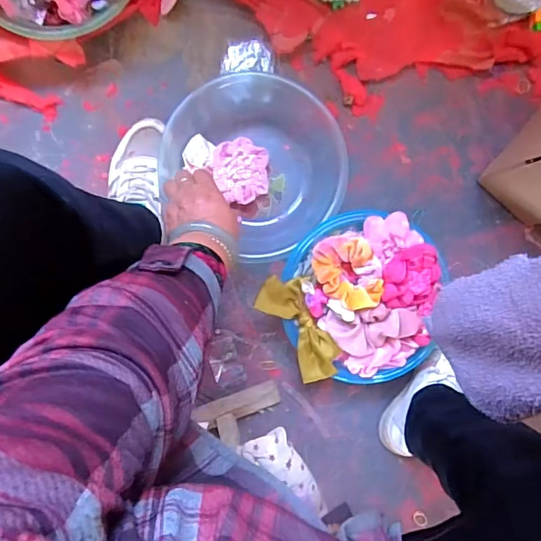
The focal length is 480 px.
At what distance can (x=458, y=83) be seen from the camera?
2.275 ft

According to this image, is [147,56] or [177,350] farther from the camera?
[147,56]

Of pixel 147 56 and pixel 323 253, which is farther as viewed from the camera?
pixel 147 56

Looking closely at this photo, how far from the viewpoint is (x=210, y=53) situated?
69.0 centimetres

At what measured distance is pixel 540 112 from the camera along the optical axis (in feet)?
2.246

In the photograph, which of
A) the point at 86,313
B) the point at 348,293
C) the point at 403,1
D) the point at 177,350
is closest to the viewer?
the point at 86,313

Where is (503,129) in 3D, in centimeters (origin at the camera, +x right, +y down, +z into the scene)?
(35.4, -21.4, 70.9)

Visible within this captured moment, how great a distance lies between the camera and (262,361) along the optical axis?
2.308 ft

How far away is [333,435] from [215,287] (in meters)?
0.401

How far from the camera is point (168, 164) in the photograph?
637 millimetres

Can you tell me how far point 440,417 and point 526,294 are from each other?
1.040 ft

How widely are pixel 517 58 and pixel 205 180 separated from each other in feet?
1.638

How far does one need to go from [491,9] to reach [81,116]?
0.609 metres

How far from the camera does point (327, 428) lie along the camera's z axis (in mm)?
713

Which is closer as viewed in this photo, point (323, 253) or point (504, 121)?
point (323, 253)

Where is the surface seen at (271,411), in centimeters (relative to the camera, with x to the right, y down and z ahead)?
(0.2, 21.0, 70.1)

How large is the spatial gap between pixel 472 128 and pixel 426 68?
4.35 inches

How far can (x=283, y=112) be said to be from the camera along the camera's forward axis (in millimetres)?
676

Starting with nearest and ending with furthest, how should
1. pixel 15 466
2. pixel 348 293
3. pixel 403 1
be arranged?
pixel 15 466
pixel 348 293
pixel 403 1

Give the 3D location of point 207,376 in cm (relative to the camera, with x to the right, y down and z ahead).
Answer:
(-9.0, 15.4, 69.1)

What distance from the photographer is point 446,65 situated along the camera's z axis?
68.7cm

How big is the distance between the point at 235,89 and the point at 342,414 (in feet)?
1.605

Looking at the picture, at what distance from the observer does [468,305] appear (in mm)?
331
